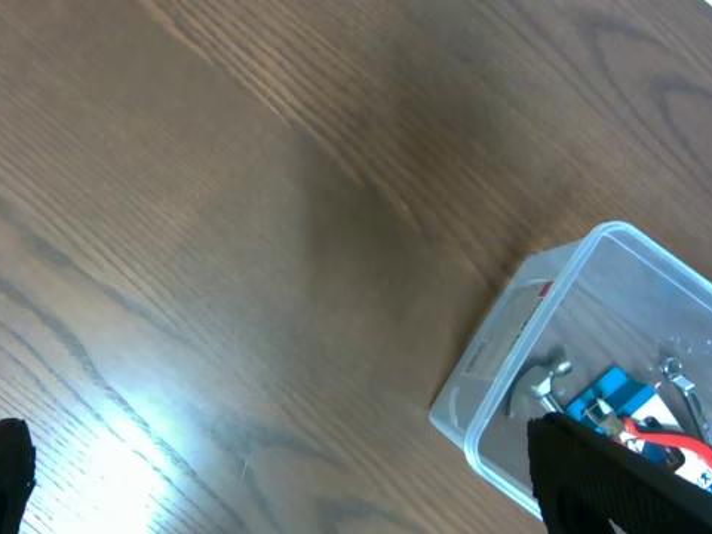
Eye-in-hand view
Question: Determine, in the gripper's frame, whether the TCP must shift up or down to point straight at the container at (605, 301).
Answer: It's down.

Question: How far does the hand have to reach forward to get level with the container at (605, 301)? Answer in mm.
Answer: 279 mm more.

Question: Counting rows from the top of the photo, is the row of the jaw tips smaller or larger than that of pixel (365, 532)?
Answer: The row number is smaller for the jaw tips.

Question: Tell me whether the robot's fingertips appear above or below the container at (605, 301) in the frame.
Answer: The robot's fingertips appear below the container at (605, 301) in the frame.

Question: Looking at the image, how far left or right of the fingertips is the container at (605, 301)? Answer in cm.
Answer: Estimate: 26.0 cm right.

